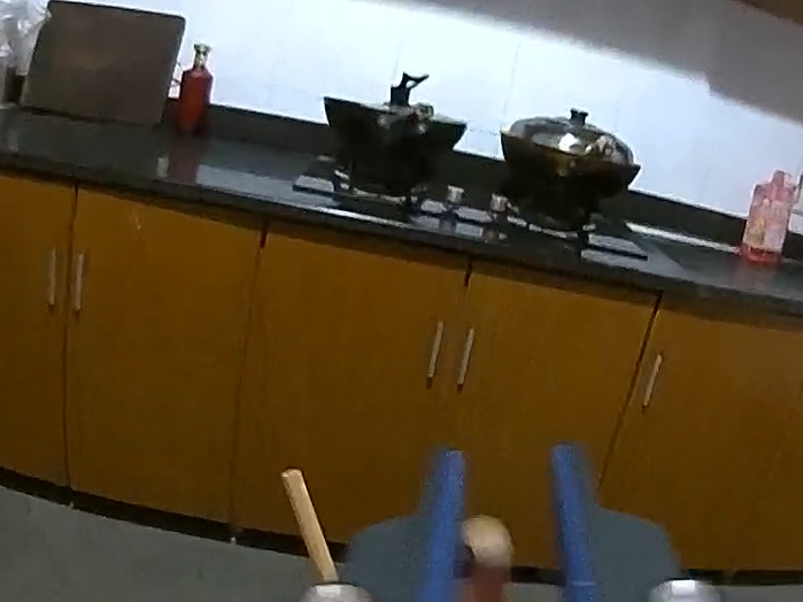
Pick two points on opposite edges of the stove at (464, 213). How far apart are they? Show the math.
Physical span ~ 77.1 cm
Opposite edges: (296, 178), (647, 251)
Apparent span = sqrt((647 - 296)**2 + (251 - 178)**2) = 359 px
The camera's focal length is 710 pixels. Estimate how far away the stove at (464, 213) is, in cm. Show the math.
Distance from the camera = focal length * physical span / apparent span = 710 * 77.1 / 359 = 152.5 cm
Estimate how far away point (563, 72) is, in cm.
178.3
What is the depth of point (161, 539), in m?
1.321
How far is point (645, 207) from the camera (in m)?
1.904
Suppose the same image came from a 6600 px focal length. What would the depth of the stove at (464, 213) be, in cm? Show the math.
Distance from the camera = focal length * physical span / apparent span = 6600 * 77.1 / 359 = 1417.4 cm
